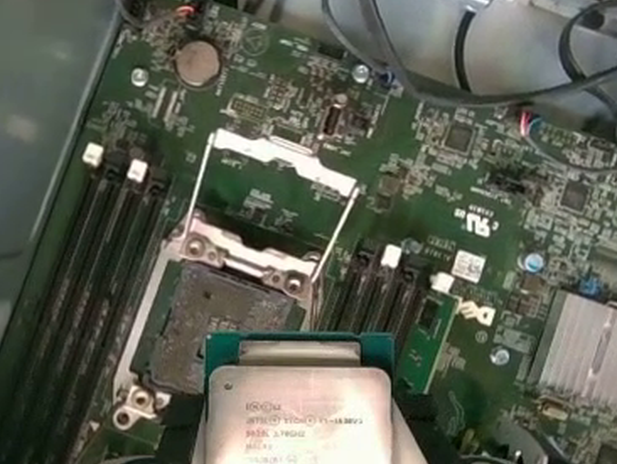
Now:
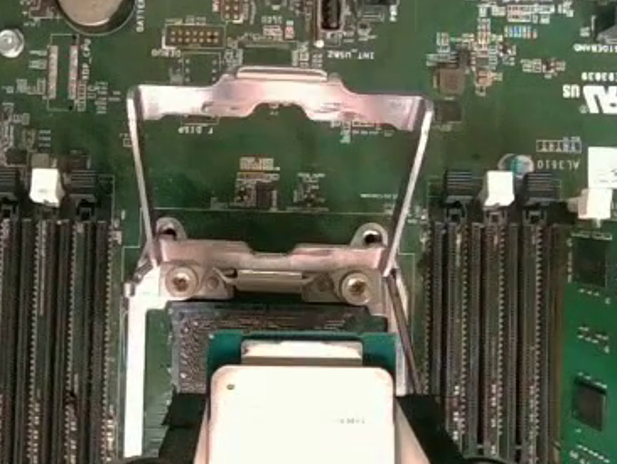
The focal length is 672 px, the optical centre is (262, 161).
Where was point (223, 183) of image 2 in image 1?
[237, 199]
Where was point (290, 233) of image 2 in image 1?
[266, 241]
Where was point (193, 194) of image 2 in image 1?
[216, 200]
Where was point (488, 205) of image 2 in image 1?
[382, 263]
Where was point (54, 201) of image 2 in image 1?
[139, 180]
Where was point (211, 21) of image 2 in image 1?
[261, 102]
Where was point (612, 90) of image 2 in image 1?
[485, 220]
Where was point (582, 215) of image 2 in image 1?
[433, 286]
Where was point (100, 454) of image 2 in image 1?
[115, 333]
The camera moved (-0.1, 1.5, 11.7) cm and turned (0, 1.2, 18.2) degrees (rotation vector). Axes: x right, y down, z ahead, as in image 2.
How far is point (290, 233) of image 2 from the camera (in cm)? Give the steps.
Same point in image 1: (266, 241)
Lens distortion: small
Corrected for the turn = (266, 241) rotated by (0, -1.2, -18.2) degrees = (277, 238)
Shift in x = 277 - 290 = -13 px
Pixels from centre = 277 - 262 = 15 px
Depth = (focal length * move right - pixels from centre * move ahead) / shift = (672 * (-0.1) - 15 * 11.7) / (-13) = (-67.2 - 175.5) / (-13) = -242.7 / (-13) = 18.7 cm
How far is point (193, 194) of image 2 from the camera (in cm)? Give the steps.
Same point in image 1: (216, 200)
Lens distortion: small
Corrected for the turn = (216, 200) rotated by (0, -1.2, -18.2) degrees = (217, 215)
Shift in x = 217 - 193 = 24 px
Pixels from centre = 217 - 262 = -45 px
Depth = (focal length * move right - pixels from centre * move ahead) / shift = (672 * (-0.1) - (-45) * 11.7) / 24 = (-67.2 - (-526.5)) / 24 = 459.3 / 24 = 19.1 cm
